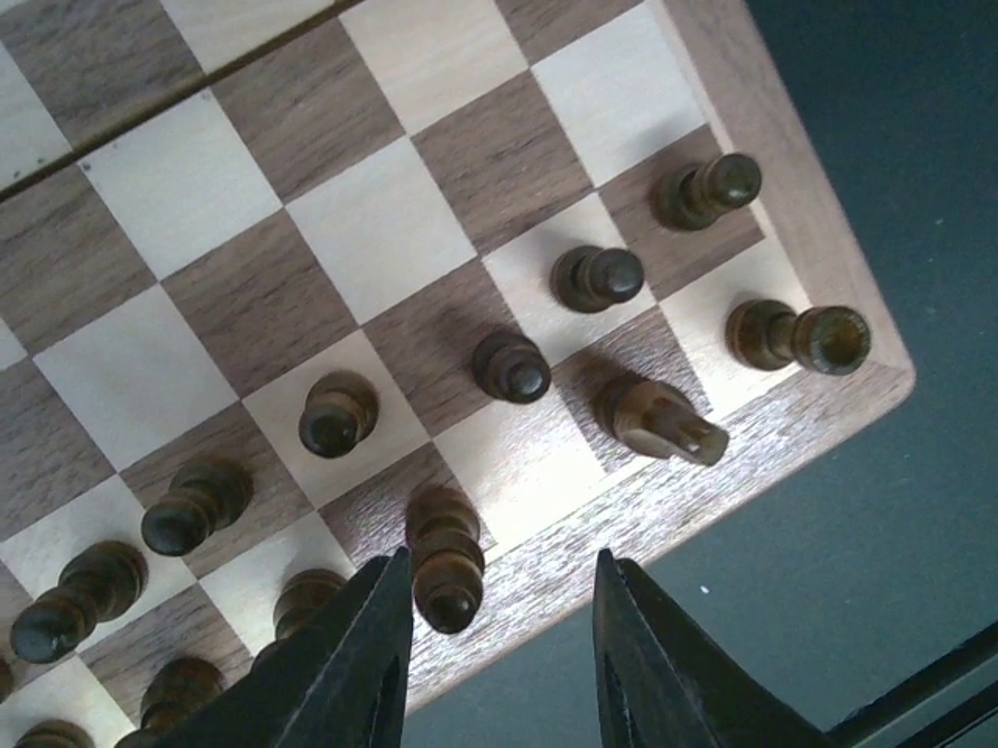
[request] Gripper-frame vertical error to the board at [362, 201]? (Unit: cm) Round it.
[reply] 5 centimeters up.
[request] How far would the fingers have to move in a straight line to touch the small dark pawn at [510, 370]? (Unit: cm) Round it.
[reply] Approx. 4 centimeters.
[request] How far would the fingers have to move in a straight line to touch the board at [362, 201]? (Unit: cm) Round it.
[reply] Approx. 9 centimeters.
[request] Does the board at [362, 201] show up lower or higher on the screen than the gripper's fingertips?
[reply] Higher.
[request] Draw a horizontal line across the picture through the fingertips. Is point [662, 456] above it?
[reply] Yes.
